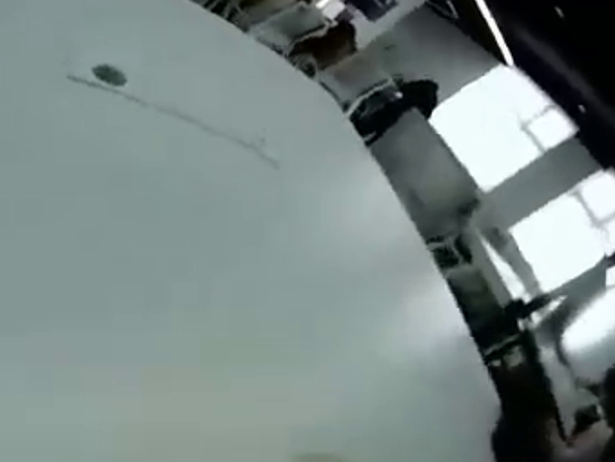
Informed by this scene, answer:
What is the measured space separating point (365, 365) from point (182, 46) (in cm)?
51.1

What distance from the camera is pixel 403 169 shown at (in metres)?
1.350

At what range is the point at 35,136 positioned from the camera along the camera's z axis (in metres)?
0.218

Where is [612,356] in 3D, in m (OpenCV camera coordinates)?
(3.030, 1.031, 2.759)

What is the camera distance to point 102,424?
0.474 ft

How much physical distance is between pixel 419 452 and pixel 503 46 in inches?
203.18

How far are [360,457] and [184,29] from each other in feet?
2.193

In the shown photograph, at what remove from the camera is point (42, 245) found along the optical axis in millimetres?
179

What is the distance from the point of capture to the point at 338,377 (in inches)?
11.84

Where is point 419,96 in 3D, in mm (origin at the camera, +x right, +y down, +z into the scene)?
(1035, -1304, 3375)

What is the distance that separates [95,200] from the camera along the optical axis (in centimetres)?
22.9

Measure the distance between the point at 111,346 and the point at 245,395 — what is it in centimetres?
9.0

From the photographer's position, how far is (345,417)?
273 mm

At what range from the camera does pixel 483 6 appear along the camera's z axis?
359.0cm

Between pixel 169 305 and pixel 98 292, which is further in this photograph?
pixel 169 305

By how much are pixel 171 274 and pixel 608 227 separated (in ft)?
15.168

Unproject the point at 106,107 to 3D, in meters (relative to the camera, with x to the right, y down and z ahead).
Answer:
(-0.174, -0.118, 0.297)

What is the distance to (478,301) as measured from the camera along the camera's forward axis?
1.892 m

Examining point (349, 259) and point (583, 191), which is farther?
point (583, 191)

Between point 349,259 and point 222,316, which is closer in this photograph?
point 222,316

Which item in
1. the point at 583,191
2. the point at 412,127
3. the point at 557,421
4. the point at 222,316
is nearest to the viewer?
the point at 222,316

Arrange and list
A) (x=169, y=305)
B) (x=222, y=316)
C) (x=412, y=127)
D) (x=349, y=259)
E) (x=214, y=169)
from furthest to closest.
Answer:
(x=412, y=127)
(x=349, y=259)
(x=214, y=169)
(x=222, y=316)
(x=169, y=305)

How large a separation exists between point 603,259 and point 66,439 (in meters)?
0.908
